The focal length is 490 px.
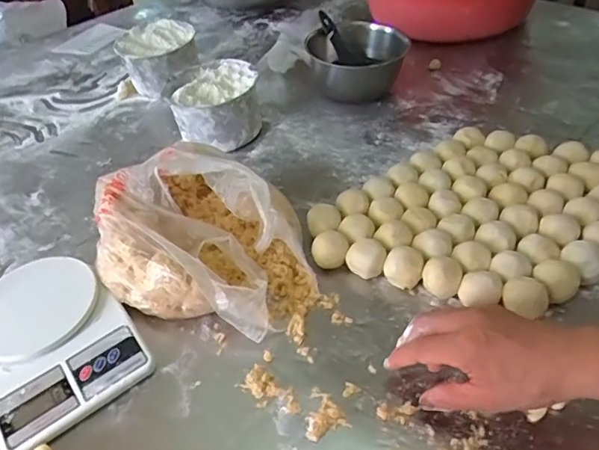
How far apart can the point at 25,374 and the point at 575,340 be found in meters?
0.506

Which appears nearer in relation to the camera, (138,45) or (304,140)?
(304,140)

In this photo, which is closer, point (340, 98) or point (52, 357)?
point (52, 357)

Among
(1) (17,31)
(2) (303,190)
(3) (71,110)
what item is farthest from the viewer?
(1) (17,31)

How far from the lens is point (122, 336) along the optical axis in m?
0.520

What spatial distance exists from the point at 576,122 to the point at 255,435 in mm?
646

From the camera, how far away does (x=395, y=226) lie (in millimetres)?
565

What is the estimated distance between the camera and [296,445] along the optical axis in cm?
44.0

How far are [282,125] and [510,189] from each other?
0.396m

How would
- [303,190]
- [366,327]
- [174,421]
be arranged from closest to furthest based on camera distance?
[174,421], [366,327], [303,190]

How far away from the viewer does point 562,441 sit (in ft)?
1.378

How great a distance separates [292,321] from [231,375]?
0.085m

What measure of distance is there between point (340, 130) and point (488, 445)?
53.2 cm

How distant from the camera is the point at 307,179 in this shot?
70.9 cm

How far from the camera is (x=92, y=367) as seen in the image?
500mm

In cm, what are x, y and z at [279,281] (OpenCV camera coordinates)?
(-2.3, 6.4, 55.9)

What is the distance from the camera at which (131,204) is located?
557 mm

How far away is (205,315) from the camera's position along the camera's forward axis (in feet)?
1.802

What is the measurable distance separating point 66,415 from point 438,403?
0.346m

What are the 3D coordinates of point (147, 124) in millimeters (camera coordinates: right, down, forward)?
(-274, -181, 883)

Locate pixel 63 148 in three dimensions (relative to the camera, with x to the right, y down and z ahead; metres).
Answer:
(-0.404, -0.131, 0.836)

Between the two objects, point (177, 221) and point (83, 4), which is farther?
point (83, 4)

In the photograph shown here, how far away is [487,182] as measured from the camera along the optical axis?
61.8 centimetres
